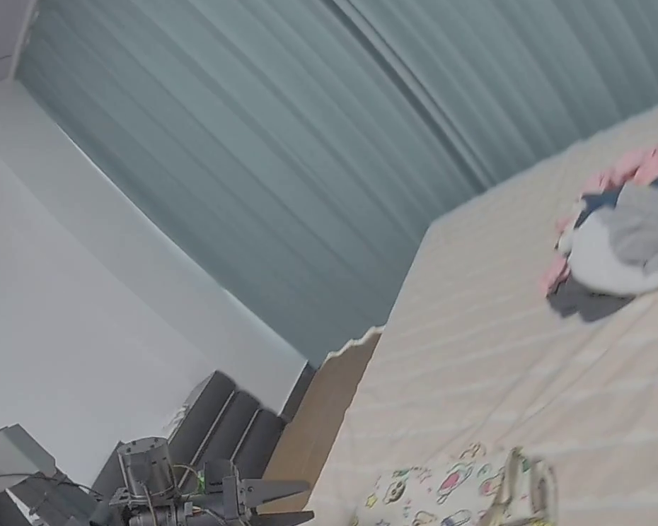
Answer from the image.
What depth does the camera see the surface at (x=567, y=127) at, in metres?
1.27
From where this photo was taken, how far away is the surface at (x=204, y=78), in metres?
1.73
Which one is closer to the lens, the surface at (x=560, y=111) or the surface at (x=214, y=445), in this image?
surface at (x=560, y=111)
what depth is the surface at (x=642, y=200) at
Use metres.
0.45
The surface at (x=308, y=110): how much farther than the surface at (x=557, y=230), in metres?
0.92
Give an estimate of the distance between the surface at (x=214, y=445) and the surface at (x=204, y=78). Use metres.
1.85
How far is the surface at (x=642, y=200) located from the surface at (x=308, y=110), in metres?
1.45
